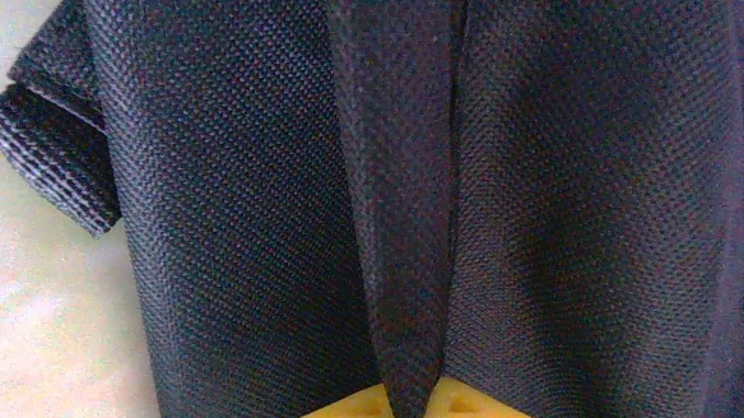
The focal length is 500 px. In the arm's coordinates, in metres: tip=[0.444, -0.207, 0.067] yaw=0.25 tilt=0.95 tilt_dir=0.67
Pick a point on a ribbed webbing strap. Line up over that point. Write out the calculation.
Ribbed webbing strap: pixel (57, 158)
Where the gripper would land: (373, 362)
Gap right in the image ≈ -0.041 m
Gap up in the image ≈ 0.040 m
Image right, in the arm's axes = (cos(yaw), sin(yaw)) = (cos(0.25), sin(0.25)) = (0.969, 0.247)
Image up, in the arm's axes = (-sin(yaw), cos(yaw)) = (-0.247, 0.969)
Move = gap right × image right + gap up × image up = -0.041 × (0.969, 0.247) + 0.040 × (-0.247, 0.969) = (-0.050, 0.029) m
New position = tip + move = (0.444, -0.207) + (-0.050, 0.029) = (0.394, -0.178) m
Length of the move = √((-0.050)² + 0.029²) = 0.058 m
Already lined up (within 0.02 m)? 0.058 ≥ 0.02, so no
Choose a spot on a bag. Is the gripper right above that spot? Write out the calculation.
Bag: pixel (599, 171)
Where the gripper would land: (373, 362)
Gap right in the image ≈ 0.021 m
Gap up in the image ≈ 0.039 m
Image right, in the arm's axes = (cos(yaw), sin(yaw)) = (cos(0.25), sin(0.25)) = (0.969, 0.247)
Image up, in the arm's axes = (-sin(yaw), cos(yaw)) = (-0.247, 0.969)
Move = gap right × image right + gap up × image up = 0.021 × (0.969, 0.247) + 0.039 × (-0.247, 0.969) = (0.011, 0.043) m
New position = tip + move = (0.444, -0.207) + (0.011, 0.043) = (0.455, -0.164) m
Length of the move = √(0.011² + 0.043²) = 0.044 m
Lined up (within 0.02 m)? 0.044 ≥ 0.02, so no
